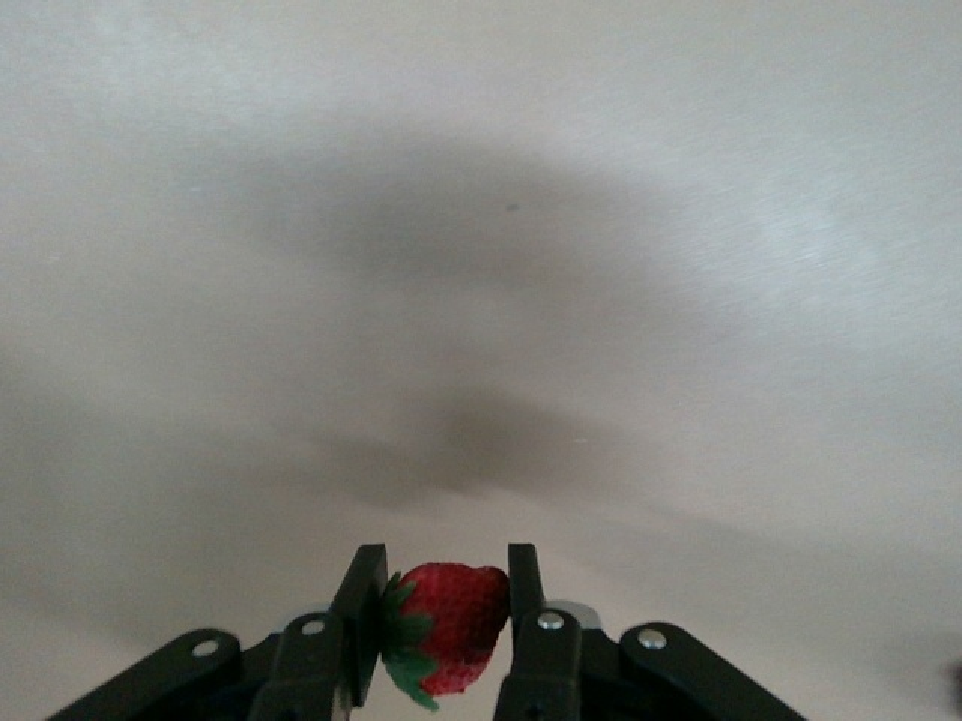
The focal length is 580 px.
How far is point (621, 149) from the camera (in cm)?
18.8
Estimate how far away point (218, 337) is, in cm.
22.9
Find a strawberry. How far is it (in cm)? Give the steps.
Position in the image: (442, 612)
Edge pixels: (384, 636), (496, 636)
Size in the image = 496 - 384 = 112 px
Actual size ≈ 2.7 cm
Depth = focal length × actual size / size in the image = 580 × 2.7 / 112 = 14.0 cm
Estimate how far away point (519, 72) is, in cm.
18.8
